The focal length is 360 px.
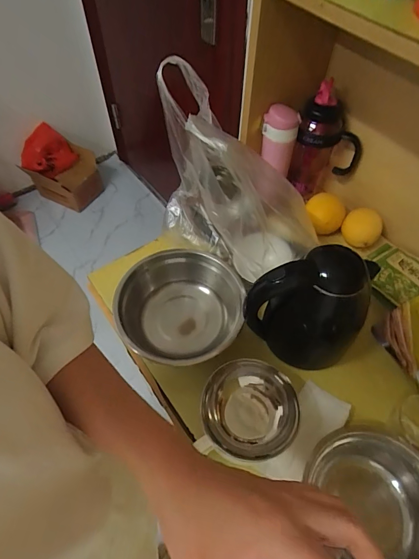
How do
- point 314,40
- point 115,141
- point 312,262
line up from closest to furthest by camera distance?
point 312,262
point 314,40
point 115,141

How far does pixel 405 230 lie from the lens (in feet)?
2.791

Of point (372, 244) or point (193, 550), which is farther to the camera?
point (372, 244)

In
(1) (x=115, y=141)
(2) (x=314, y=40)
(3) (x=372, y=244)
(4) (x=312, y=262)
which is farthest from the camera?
(1) (x=115, y=141)

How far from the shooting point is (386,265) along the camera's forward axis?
30.31 inches

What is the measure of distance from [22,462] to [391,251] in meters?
0.776

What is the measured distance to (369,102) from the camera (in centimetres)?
81.4

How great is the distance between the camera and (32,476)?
0.789 feet

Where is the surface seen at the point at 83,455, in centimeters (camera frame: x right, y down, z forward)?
(-10.7, 14.9, 30.3)

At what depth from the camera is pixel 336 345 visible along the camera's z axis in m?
0.600

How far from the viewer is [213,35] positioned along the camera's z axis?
1.073 m

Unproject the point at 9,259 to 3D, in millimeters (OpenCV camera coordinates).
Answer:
(-149, -15, 267)

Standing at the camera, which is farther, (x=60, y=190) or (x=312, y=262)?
(x=60, y=190)

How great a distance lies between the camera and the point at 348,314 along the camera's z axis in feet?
1.865

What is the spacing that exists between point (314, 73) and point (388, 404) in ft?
2.425

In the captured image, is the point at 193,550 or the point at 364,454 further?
the point at 364,454

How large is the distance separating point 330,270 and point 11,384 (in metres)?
0.424

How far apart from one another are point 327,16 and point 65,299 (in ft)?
1.600

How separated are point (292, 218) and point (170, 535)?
493mm

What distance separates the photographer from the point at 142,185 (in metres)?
2.181

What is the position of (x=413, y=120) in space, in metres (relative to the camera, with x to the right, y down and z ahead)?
(0.459, -0.356, 0.802)

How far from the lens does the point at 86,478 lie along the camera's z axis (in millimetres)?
300

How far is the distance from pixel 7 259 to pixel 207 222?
1.568 ft
